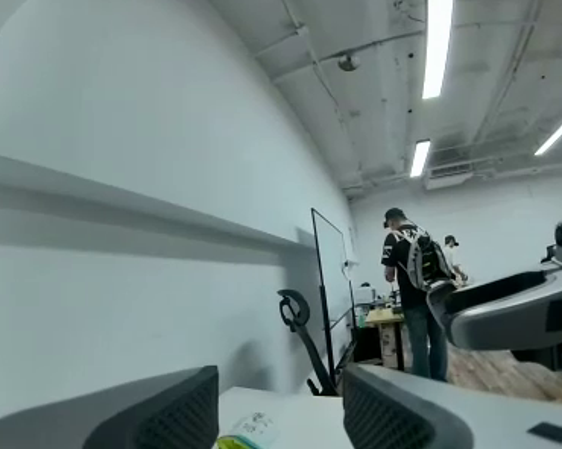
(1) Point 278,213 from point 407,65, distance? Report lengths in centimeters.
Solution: roughly 252.1 cm
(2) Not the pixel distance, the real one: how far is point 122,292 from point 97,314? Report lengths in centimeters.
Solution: roughly 10.7 cm
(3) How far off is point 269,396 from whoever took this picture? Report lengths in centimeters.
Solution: roughly 70.7 cm
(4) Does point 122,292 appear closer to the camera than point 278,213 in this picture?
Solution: yes
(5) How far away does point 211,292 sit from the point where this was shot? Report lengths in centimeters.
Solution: roughly 99.4 cm
